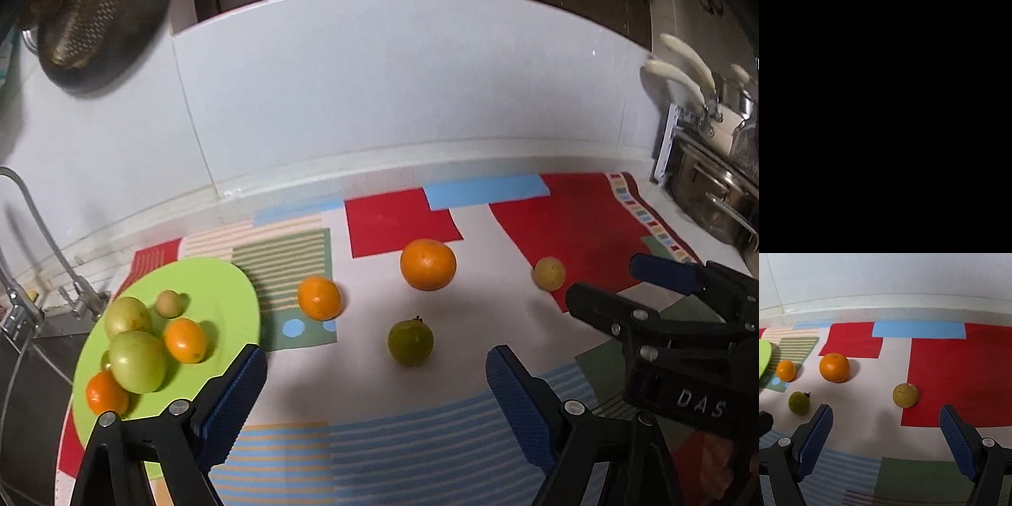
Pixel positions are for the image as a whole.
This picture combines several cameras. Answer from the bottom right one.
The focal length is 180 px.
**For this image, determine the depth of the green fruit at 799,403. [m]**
0.185 metres.

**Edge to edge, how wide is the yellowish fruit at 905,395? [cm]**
2.8 centimetres.

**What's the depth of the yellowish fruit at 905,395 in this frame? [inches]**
7.1 inches.

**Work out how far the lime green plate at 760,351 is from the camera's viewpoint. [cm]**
29.9 centimetres.

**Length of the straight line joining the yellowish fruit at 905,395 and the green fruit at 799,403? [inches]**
4.8 inches.

